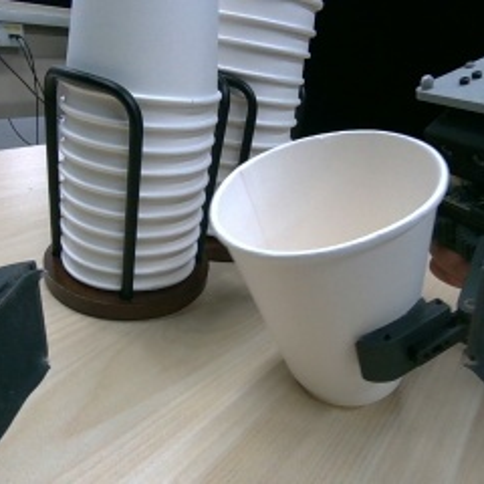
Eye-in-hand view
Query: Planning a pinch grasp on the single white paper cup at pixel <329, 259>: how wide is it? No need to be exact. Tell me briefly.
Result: Edge to edge, the single white paper cup at pixel <329, 259> spans 9 cm.
